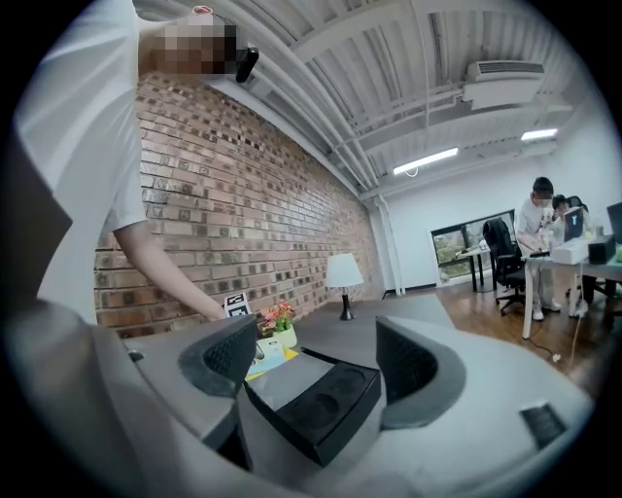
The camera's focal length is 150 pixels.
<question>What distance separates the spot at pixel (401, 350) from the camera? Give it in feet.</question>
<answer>Roughly 0.2 ft from the viewpoint.</answer>
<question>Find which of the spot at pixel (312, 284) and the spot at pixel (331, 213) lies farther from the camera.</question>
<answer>The spot at pixel (331, 213) sits farther back.</answer>
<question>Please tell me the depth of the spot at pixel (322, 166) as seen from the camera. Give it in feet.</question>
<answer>Maybe 6.1 ft.</answer>
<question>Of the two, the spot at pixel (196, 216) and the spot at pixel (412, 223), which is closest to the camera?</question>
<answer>The spot at pixel (196, 216) is closest.</answer>
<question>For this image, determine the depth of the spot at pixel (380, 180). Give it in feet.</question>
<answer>10.1 ft.</answer>
